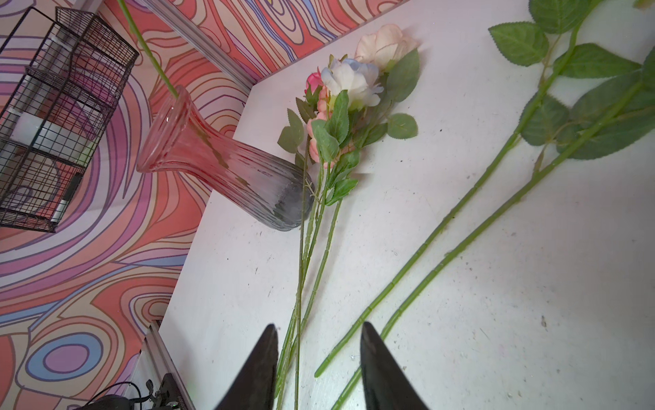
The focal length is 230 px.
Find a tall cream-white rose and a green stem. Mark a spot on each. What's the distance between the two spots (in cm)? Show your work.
Tall cream-white rose: at (385, 46), depth ≈ 30.8 cm
Green stem: at (499, 211), depth ≈ 20.1 cm
Gap in the image plane ≈ 21.6 cm
Depth gap = 30.8 - 20.1 = 10.7 cm
Straight-line distance = sqrt(gap in the image plane^2 + depth gap^2) = sqrt(21.6^2 + 10.7^2) = 24.1 cm
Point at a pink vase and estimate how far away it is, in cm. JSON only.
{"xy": [256, 178], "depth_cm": 29.6}
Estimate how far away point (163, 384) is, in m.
0.461
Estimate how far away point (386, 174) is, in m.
0.294
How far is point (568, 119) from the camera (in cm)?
18.9
